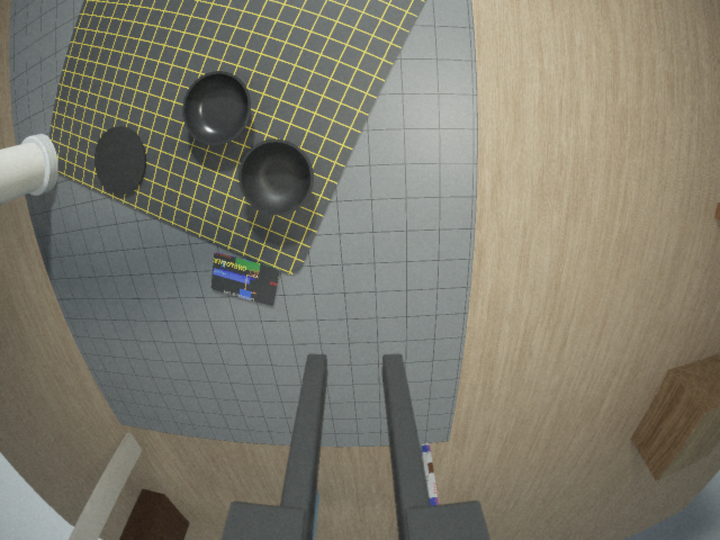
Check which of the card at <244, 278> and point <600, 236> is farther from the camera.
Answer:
Point <600, 236>.
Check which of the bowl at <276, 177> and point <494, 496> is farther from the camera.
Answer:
Point <494, 496>.
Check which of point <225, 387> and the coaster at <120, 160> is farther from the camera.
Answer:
Point <225, 387>.
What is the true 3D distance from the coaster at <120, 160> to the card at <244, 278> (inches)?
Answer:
8.8 in.
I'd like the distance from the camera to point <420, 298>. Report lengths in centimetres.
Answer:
42.9 cm.
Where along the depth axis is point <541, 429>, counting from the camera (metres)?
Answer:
1.478 m.
